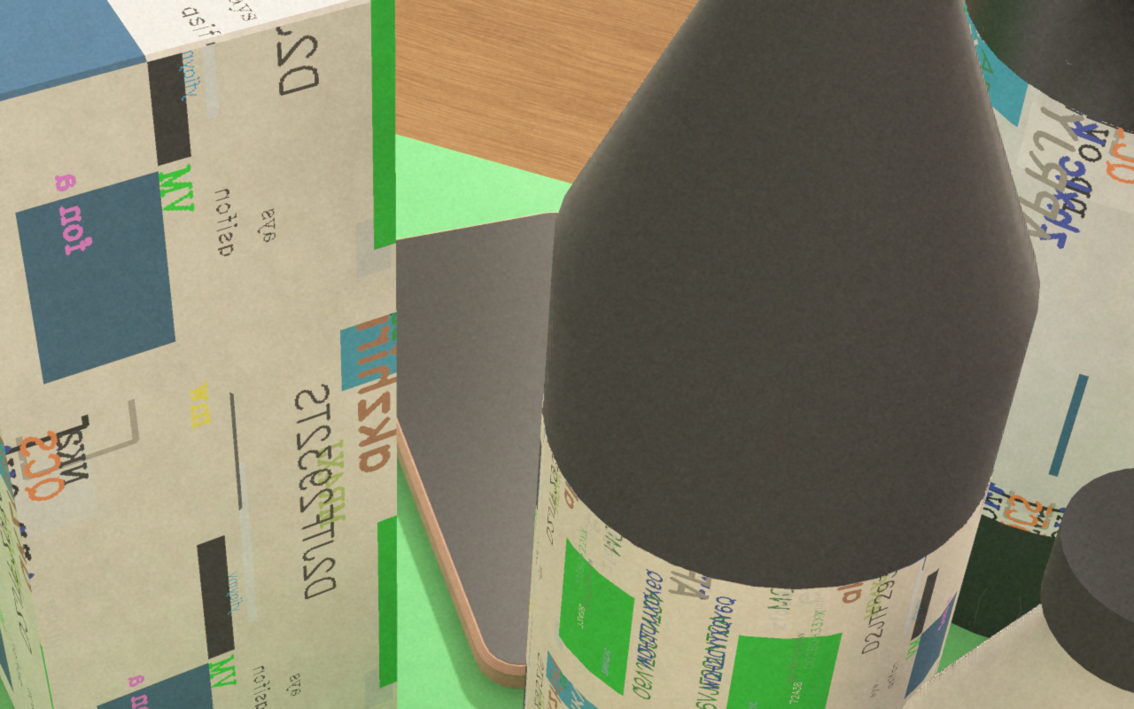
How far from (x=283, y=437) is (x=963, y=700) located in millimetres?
151

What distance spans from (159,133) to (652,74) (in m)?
0.09

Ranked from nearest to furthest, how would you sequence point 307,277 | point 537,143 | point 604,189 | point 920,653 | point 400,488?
point 604,189, point 920,653, point 307,277, point 400,488, point 537,143

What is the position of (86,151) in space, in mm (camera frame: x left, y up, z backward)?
(77, 32, -341)

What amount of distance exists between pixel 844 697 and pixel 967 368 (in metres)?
0.07

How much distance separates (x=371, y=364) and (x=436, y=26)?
1.66 m

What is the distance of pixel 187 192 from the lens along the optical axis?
1.171 ft

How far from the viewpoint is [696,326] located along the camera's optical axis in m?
0.30

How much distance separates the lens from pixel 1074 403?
461 mm

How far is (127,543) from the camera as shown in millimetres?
405

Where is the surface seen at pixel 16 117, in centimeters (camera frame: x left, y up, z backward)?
(8.5, 3.7, -33.0)

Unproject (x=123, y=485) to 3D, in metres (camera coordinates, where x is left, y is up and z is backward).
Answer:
(0.082, -0.024, -0.394)

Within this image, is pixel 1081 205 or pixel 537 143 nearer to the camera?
pixel 1081 205

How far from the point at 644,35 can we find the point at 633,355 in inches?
69.20

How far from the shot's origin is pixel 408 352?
0.57 meters

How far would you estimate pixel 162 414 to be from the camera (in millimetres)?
388

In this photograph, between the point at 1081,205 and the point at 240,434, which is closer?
the point at 240,434

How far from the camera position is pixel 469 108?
1.95 metres

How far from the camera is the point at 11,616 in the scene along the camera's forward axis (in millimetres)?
439

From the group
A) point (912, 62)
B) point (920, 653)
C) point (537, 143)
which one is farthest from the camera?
point (537, 143)

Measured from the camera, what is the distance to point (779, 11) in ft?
0.94

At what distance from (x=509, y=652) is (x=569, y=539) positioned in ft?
0.50
